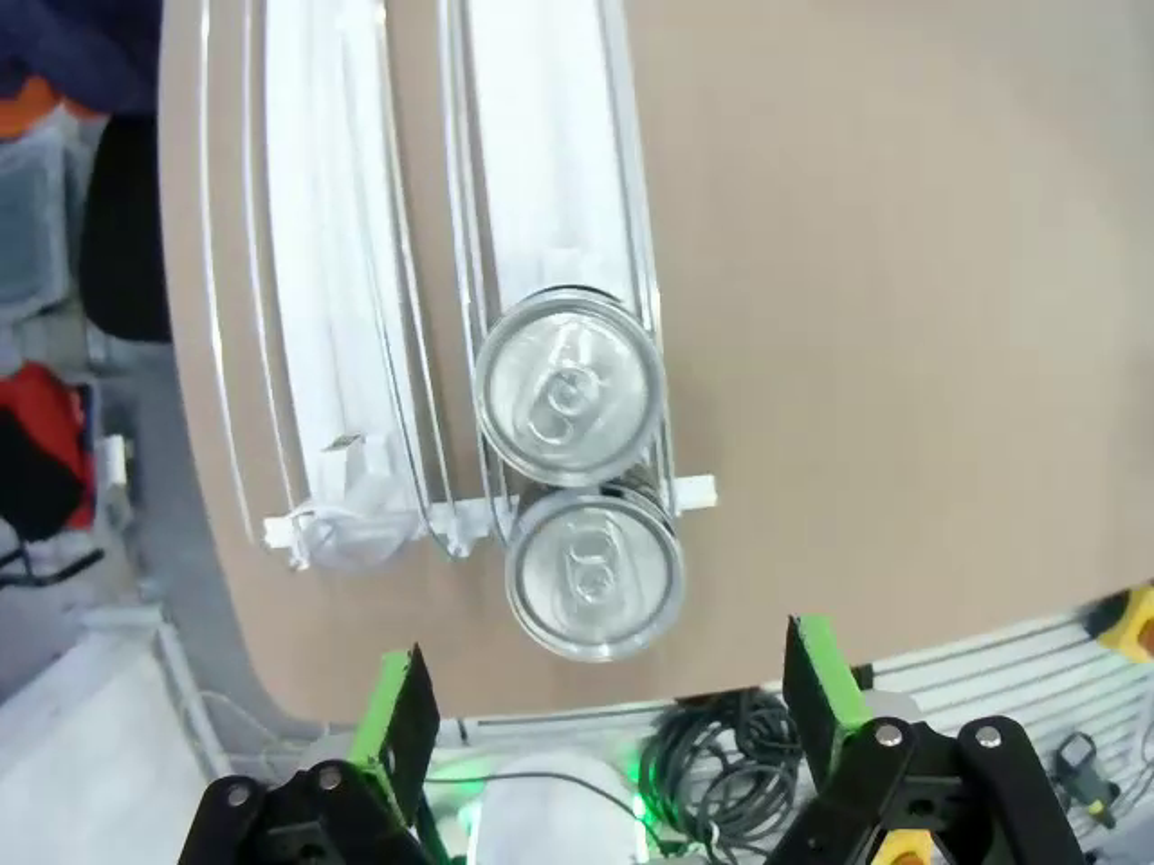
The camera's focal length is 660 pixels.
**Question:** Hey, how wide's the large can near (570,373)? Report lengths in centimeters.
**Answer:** 5.5

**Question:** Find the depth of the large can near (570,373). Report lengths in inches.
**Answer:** 7.2

